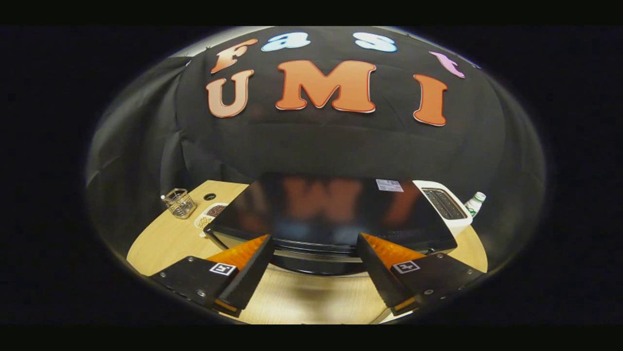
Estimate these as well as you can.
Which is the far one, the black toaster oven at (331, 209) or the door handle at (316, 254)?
That would be the black toaster oven.
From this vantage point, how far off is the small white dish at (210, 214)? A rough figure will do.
I'd say 49 centimetres.
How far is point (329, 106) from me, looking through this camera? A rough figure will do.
It's about 49 centimetres away.
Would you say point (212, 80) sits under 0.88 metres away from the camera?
Yes.
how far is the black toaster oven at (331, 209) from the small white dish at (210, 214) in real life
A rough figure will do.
Best guess: 48 centimetres.
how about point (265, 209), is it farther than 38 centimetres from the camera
No.
